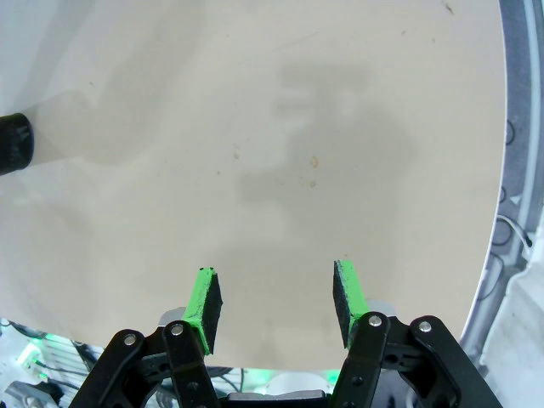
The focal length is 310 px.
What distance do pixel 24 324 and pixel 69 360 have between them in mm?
283

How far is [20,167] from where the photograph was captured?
12.21 inches

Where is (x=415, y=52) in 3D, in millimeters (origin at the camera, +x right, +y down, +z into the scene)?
(144, -159, 258)

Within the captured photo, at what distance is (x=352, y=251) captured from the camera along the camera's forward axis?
13.07 inches

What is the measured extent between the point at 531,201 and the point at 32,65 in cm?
171.5

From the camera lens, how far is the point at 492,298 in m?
1.245

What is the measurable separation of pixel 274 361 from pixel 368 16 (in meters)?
0.437

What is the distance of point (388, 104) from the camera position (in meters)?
0.279

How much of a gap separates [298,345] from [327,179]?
0.737 ft

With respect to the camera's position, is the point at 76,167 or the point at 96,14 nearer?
the point at 96,14

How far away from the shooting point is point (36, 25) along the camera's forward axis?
26.3cm

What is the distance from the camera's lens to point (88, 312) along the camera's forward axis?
0.394m

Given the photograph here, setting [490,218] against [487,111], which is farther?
[490,218]

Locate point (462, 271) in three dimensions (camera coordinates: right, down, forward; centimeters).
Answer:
(24.2, 7.8, 33.4)

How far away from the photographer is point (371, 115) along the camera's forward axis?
0.931ft

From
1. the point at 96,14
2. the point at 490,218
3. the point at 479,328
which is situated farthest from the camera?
the point at 479,328

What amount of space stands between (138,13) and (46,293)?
17.12 inches

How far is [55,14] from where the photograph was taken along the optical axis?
25.9 cm

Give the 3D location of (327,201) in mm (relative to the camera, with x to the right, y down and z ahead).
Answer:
(57, -9, 315)

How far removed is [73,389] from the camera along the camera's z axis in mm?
684

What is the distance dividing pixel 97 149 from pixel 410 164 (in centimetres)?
34.7

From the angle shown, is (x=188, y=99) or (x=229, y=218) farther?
(x=229, y=218)

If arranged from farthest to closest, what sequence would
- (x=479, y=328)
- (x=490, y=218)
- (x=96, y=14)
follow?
(x=479, y=328) → (x=490, y=218) → (x=96, y=14)
